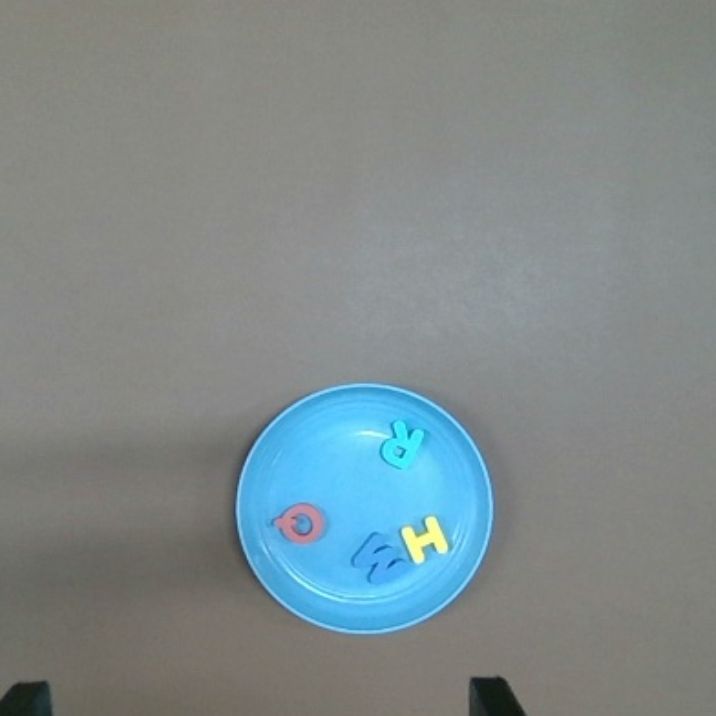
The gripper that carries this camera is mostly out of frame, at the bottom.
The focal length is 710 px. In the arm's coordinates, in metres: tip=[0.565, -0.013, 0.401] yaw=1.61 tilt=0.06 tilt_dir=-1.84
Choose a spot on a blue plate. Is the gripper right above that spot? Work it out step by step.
Blue plate: at (364, 497)
Spot straight below the gripper: (319, 457)
Error right in the image ~ 0.035 m
Error up in the image ~ -0.032 m
Image right, in the arm's axes = (cos(yaw), sin(yaw)) = (cos(1.61), sin(1.61)) = (-0.039, 0.999)
Image up, in the arm's axes = (-sin(yaw), cos(yaw)) = (-0.999, -0.039)
Move = error right * image right + error up * image up = 0.035 * (-0.039, 0.999) + (-0.032) * (-0.999, -0.039) = (0.031, 0.036) m
Goal = tip + move = (0.565, -0.013) + (0.031, 0.036) = (0.596, 0.023) m
Distance to move = sqrt(0.031**2 + 0.036**2) = 0.048 m
Lined up (within 0.02 m)? 0.048 >= 0.02, so no
